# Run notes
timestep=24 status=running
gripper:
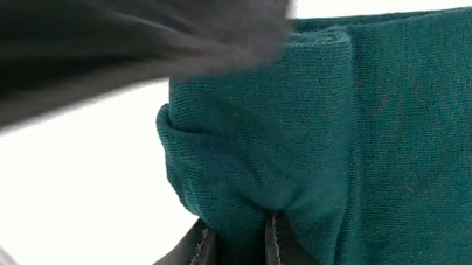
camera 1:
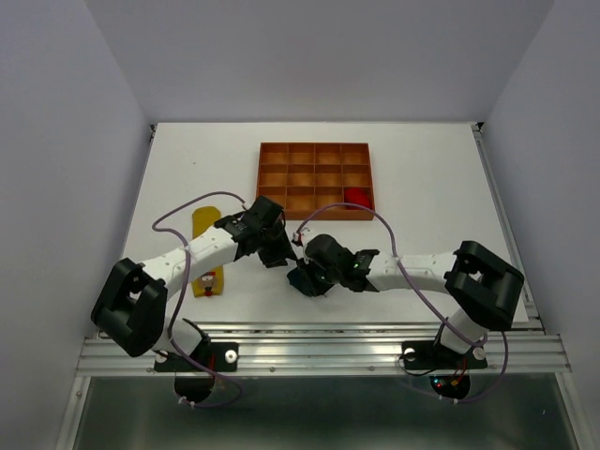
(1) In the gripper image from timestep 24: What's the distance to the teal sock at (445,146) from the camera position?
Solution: 13.7 cm
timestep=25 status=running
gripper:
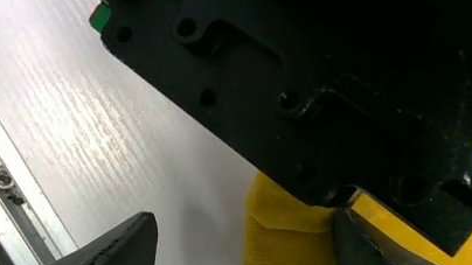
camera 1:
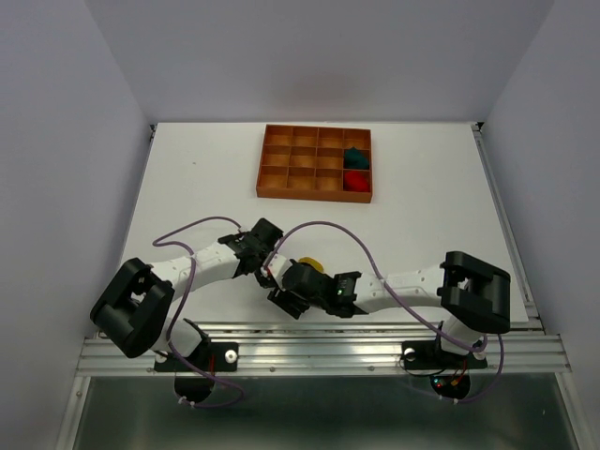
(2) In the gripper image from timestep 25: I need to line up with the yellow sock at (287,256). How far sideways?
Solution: Right 1.4 cm
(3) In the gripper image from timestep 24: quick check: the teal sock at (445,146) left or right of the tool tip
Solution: Right
